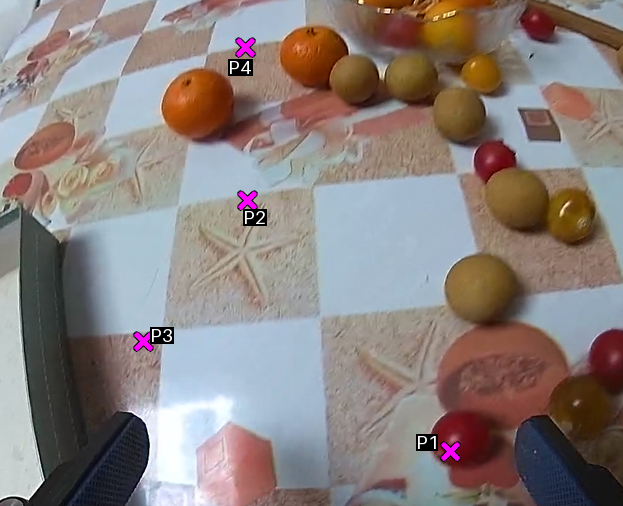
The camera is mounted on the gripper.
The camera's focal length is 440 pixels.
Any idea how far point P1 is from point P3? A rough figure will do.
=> 13 cm
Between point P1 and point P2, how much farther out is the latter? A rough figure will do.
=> 8 cm
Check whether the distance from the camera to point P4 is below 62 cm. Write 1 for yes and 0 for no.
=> 1
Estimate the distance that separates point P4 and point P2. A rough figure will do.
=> 13 cm
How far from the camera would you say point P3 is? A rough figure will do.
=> 17 cm
